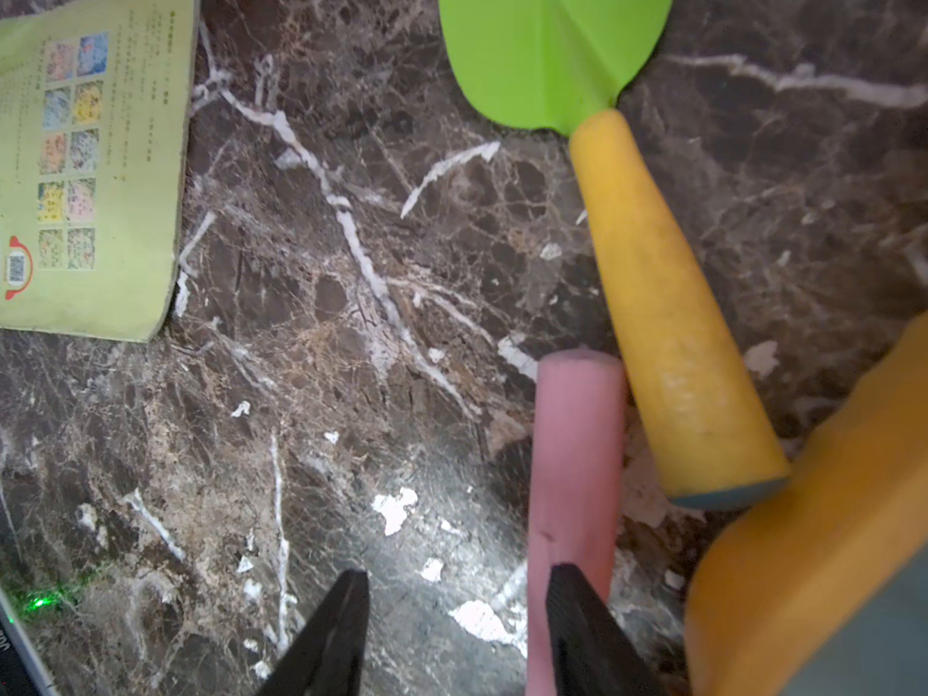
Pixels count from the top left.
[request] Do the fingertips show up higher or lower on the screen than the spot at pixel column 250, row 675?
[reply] Higher
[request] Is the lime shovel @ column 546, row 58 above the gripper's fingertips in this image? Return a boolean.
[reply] True
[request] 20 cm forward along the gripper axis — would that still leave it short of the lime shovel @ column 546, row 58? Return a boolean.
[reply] False
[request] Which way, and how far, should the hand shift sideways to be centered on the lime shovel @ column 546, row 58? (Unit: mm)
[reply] 30 mm right
